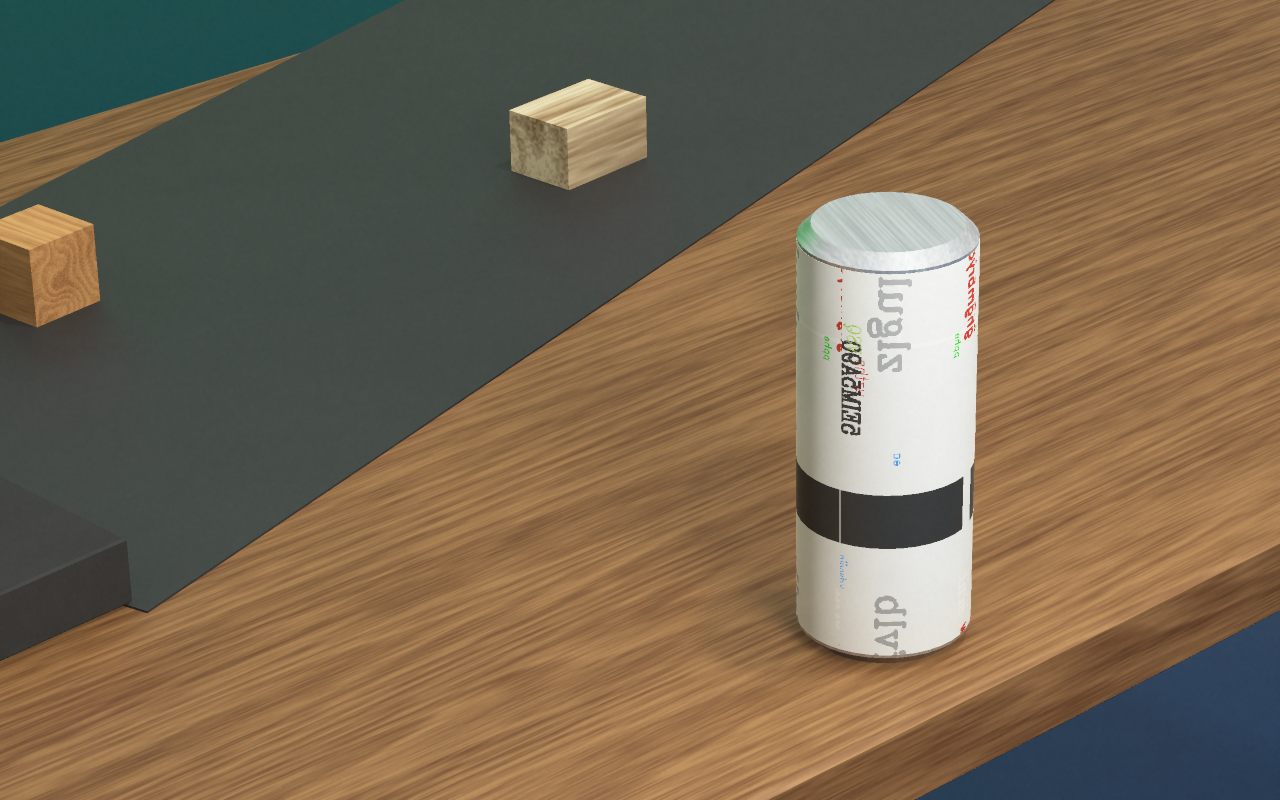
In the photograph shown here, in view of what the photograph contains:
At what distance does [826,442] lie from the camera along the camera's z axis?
3.402 ft

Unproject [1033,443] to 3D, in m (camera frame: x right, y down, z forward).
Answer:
(0.132, 0.015, 1.196)

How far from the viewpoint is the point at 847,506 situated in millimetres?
1041

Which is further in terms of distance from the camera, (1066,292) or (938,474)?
(1066,292)

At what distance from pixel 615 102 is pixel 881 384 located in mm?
420

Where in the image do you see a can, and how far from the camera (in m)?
(885, 424), 1.026 m

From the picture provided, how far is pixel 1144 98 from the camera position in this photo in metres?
1.485

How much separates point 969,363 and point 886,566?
0.214 ft

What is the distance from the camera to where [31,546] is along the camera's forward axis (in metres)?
1.092

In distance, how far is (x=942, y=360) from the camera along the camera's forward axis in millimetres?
1022

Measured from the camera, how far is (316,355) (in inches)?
49.92

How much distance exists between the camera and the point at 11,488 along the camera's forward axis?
44.39 inches

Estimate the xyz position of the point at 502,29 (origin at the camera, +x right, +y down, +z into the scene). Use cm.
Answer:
(-6.1, -16.4, 157.4)

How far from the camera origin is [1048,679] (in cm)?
107.3

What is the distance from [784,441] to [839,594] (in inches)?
6.01

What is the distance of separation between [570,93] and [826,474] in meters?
0.420

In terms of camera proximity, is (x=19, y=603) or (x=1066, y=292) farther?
(x=1066, y=292)

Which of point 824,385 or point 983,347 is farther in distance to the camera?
point 983,347
